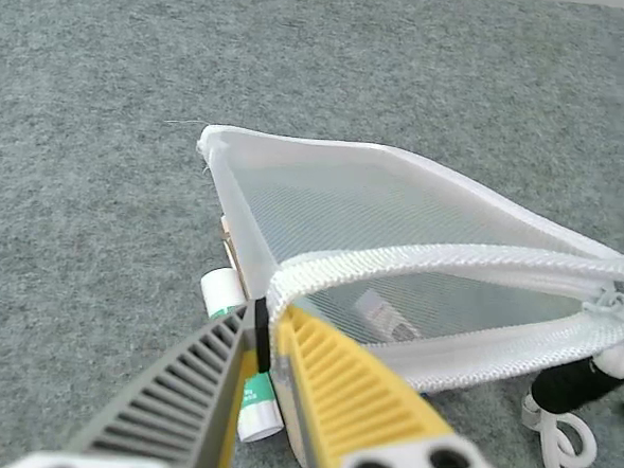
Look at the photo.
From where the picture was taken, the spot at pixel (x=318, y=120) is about 13.8 in away.
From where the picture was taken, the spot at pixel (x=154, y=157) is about 11.8 in away.
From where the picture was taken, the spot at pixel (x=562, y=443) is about 9.7 in away.
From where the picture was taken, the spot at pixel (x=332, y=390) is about 3.8 in away.
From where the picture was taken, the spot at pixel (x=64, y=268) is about 9.7 in away.
